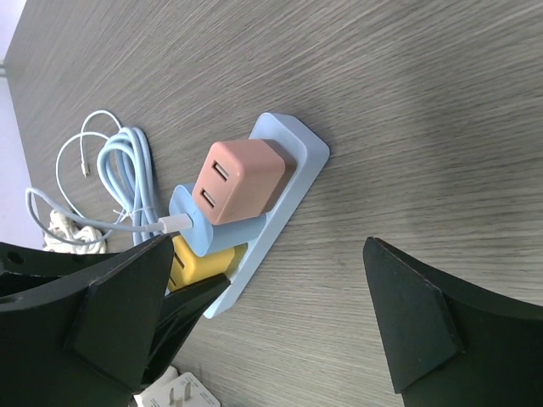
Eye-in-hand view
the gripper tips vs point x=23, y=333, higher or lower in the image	higher
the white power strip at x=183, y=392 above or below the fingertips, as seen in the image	below
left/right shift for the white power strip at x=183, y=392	9 cm to the left
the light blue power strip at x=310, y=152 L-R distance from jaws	2 cm to the right
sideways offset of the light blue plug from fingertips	3 cm to the left
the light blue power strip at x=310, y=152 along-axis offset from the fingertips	6 cm
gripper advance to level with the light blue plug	2 cm
